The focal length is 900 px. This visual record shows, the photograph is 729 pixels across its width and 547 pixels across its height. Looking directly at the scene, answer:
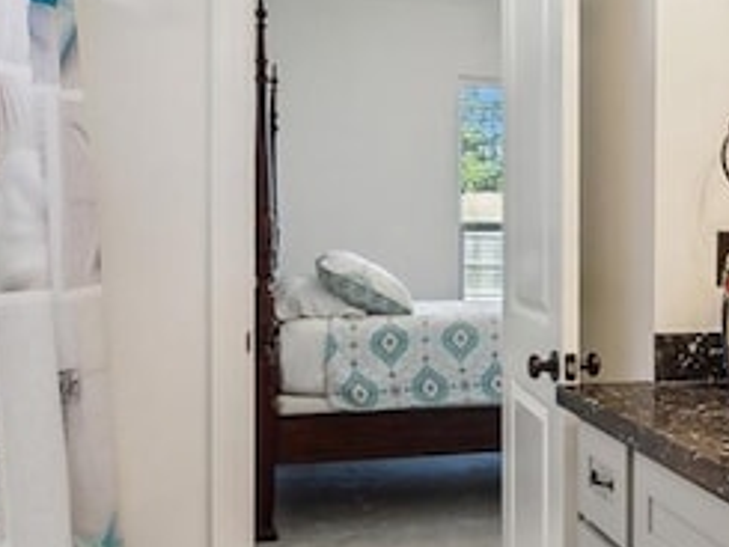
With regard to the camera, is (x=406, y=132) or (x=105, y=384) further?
(x=406, y=132)

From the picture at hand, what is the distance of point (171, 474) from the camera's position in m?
2.55

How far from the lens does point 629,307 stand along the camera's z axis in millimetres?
1980

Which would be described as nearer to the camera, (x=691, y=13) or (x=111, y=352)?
(x=691, y=13)

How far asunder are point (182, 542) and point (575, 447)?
4.02 feet

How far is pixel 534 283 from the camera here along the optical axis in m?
2.19

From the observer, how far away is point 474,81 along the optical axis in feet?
20.1

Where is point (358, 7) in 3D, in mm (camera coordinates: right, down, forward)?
(-6, -1758, 6015)

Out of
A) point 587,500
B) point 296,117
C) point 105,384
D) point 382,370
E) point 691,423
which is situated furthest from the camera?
point 296,117

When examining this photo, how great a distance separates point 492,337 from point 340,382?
674mm

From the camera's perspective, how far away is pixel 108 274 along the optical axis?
2522 mm

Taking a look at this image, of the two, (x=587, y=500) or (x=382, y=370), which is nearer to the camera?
(x=587, y=500)

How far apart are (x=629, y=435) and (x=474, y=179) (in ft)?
15.8

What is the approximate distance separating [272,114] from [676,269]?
2956 mm

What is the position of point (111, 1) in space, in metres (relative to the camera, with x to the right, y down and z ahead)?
(-0.63, -0.71, 2.50)

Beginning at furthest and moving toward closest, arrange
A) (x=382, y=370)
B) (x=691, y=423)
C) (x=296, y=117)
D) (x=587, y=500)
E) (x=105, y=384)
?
(x=296, y=117) → (x=382, y=370) → (x=105, y=384) → (x=587, y=500) → (x=691, y=423)

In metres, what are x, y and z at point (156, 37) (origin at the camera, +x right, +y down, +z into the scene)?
(-0.52, -0.63, 2.52)

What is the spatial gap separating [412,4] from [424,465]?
3.09 metres

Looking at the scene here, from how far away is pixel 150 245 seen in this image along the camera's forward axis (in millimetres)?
2534

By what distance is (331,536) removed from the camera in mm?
3740

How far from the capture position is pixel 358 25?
6019mm

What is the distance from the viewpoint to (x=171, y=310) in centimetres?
254

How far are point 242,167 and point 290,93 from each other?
3571 mm
